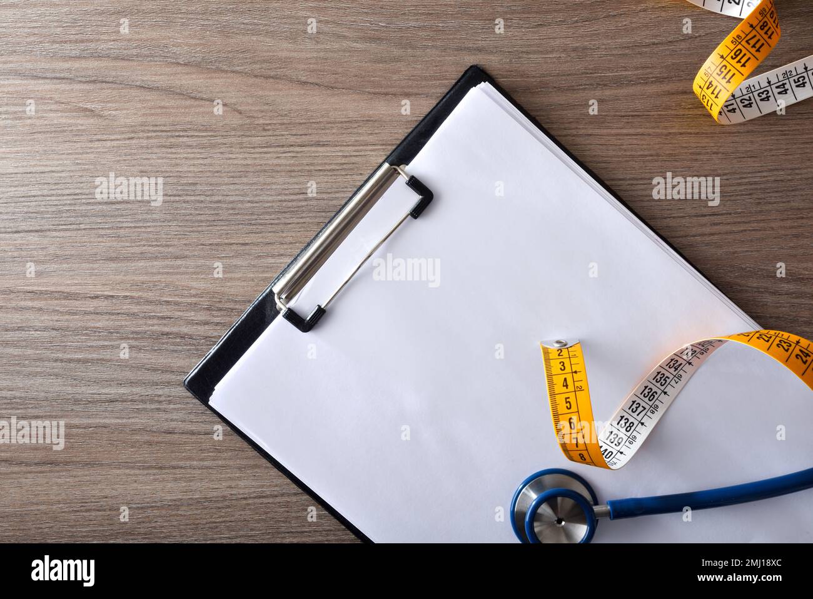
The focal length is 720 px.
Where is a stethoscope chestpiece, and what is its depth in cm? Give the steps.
Position in the image: (553, 508)
Endpoints: (511, 509), (598, 503)
Apparent span = √((598 − 511)² + (509 − 503)²) = 87 px
True span ≈ 4.4 cm
Depth = focal length × true span ÷ apparent span = 720 × 4.4 ÷ 87 = 36.4 cm
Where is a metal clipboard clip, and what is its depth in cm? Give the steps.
Position in the image: (338, 236)
Endpoints: (278, 309), (405, 166)
Apparent span = √((405 − 278)² + (309 − 166)²) = 191 px
True span ≈ 9.6 cm
Depth = focal length × true span ÷ apparent span = 720 × 9.6 ÷ 191 = 36.2 cm
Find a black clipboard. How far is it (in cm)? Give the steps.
Position in the image: (269, 305)
Endpoints: (212, 411), (513, 102)
Apparent span = √((513 − 212)² + (411 − 102)²) = 431 px
True span ≈ 22.1 cm
Depth = focal length × true span ÷ apparent span = 720 × 22.1 ÷ 431 = 36.9 cm
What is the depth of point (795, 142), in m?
0.36
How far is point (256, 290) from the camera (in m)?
0.37
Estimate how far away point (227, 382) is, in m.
0.37
